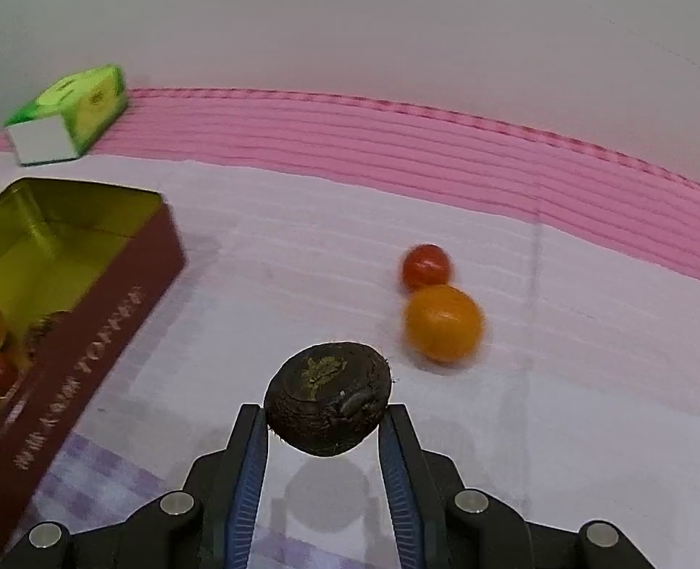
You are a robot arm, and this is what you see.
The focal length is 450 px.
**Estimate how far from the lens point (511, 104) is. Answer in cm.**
39.8 cm.

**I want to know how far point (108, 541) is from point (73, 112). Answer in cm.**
45.1 cm.

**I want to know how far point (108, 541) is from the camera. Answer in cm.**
6.6 cm.

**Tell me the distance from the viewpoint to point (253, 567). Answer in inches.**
6.1 in.

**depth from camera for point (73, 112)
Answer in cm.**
37.3 cm.

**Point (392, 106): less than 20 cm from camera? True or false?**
False.

